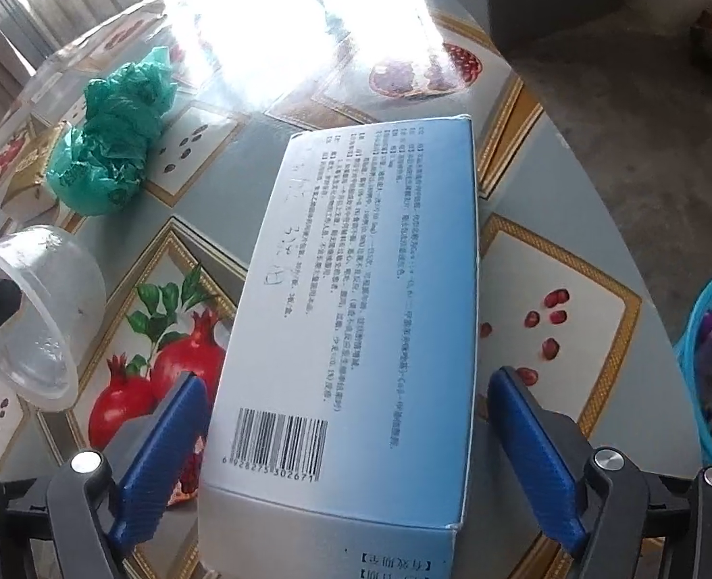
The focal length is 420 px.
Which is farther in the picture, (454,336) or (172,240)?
(172,240)

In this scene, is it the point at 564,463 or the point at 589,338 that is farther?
the point at 589,338

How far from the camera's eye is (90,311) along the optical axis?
0.493ft

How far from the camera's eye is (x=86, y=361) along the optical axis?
16.4cm

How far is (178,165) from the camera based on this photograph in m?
0.196

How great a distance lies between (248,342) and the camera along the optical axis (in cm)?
11.5

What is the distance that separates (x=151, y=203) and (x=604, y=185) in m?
0.711

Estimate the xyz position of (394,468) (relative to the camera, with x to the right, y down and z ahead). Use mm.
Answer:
(9, 42, 90)

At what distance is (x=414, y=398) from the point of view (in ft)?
0.317

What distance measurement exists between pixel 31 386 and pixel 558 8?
1.173 m

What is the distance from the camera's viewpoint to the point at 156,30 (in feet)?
1.018

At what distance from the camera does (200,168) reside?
0.620 feet

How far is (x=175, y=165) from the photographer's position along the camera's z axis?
0.647 ft

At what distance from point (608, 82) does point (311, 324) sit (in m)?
0.971

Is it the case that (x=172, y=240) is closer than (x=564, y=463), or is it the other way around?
(x=564, y=463)

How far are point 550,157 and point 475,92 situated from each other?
50 mm

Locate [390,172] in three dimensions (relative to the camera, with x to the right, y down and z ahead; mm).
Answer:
(11, -38, 130)

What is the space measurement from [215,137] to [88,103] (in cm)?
8.8

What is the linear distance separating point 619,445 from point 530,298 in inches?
2.19

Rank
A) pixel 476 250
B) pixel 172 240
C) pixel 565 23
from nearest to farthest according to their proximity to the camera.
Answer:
1. pixel 476 250
2. pixel 172 240
3. pixel 565 23

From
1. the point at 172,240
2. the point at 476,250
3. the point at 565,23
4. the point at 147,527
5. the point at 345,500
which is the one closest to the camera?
the point at 147,527

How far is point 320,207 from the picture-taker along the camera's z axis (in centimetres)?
13.1

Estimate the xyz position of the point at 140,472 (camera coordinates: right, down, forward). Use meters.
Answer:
(-0.044, 0.039, 0.072)
